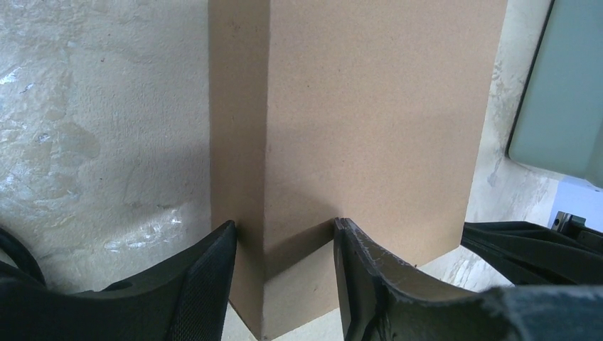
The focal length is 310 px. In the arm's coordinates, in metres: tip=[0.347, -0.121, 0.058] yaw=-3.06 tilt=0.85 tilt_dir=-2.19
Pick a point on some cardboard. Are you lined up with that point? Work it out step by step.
Cardboard: pixel (350, 79)
Where the gripper would land if it went straight down: (289, 223)
Gap right in the image ≈ 0.022 m
Gap up in the image ≈ 0.067 m
Image right, in the arm's axes = (cos(yaw), sin(yaw)) = (cos(-3.06), sin(-3.06)) = (-0.997, -0.082)
Image up, in the arm's axes = (-sin(yaw), cos(yaw)) = (0.082, -0.997)
Move = gap right * image right + gap up * image up = 0.022 * (-0.997, -0.082) + 0.067 * (0.082, -0.997) = (-0.016, -0.069) m
Target = tip + move = (0.347, -0.121) + (-0.016, -0.069) = (0.331, -0.190) m
Distance to move = sqrt((-0.016)^2 + (-0.069)^2) = 0.071 m
Lined up (within 0.02 m)? 0.071 >= 0.02, so no
